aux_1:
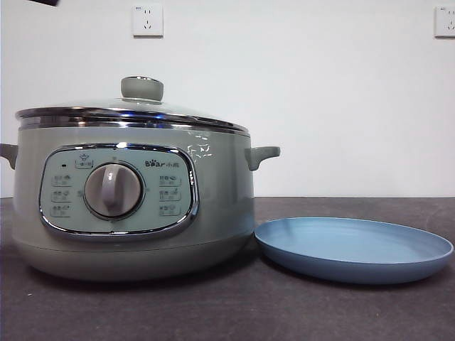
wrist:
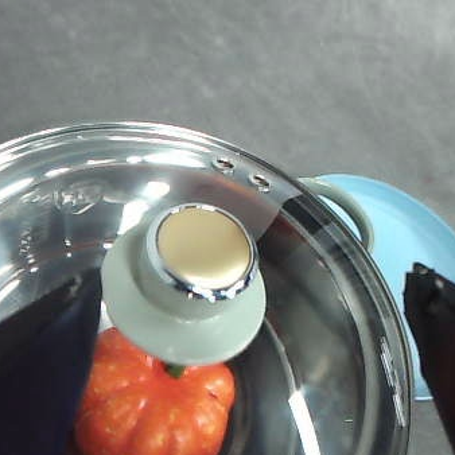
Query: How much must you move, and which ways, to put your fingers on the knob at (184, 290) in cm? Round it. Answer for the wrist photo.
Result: 3cm to the left / 5cm down / 8cm forward
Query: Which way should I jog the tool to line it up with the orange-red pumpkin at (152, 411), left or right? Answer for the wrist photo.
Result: left
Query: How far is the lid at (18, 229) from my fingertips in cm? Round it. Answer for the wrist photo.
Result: 23cm
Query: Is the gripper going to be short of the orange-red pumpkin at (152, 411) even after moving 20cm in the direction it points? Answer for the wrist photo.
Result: no
